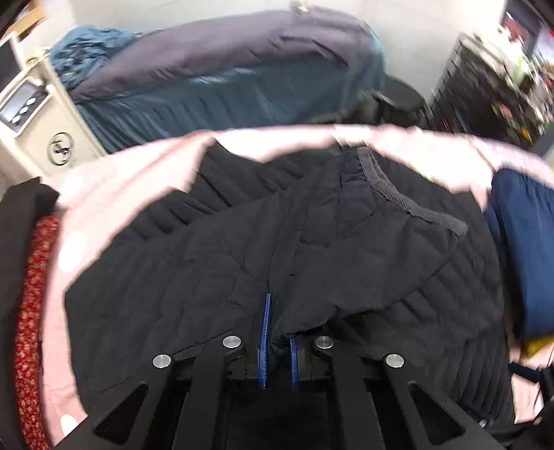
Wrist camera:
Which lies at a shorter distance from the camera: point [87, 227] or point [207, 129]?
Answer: point [87, 227]
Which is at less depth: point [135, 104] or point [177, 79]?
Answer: point [177, 79]
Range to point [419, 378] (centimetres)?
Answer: 4.9
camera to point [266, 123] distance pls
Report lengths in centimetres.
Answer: 88.0
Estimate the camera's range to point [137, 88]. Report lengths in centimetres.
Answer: 75.1
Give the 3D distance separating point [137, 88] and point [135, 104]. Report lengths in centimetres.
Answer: 11.0
